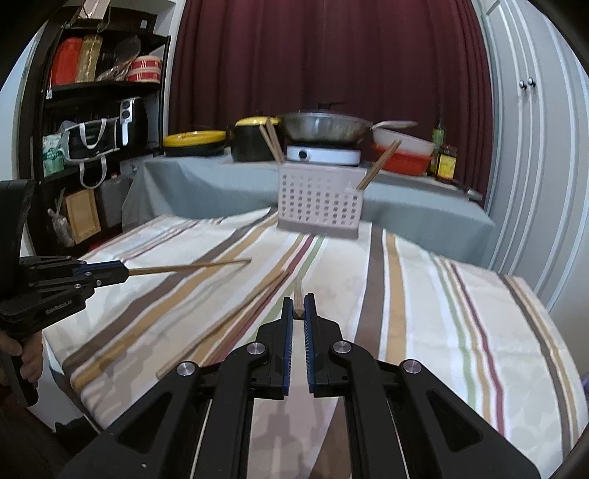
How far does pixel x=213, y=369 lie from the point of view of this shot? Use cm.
About 7.0 centimeters from the camera.
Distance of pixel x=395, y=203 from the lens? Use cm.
Close to 54.0 centimeters.
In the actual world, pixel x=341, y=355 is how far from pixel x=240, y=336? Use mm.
Roughly 193 millimeters in a straight line.
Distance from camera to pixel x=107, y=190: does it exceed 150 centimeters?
no
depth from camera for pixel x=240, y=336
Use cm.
About 23.6 centimeters.
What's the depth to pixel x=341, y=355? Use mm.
72 millimeters from the camera.
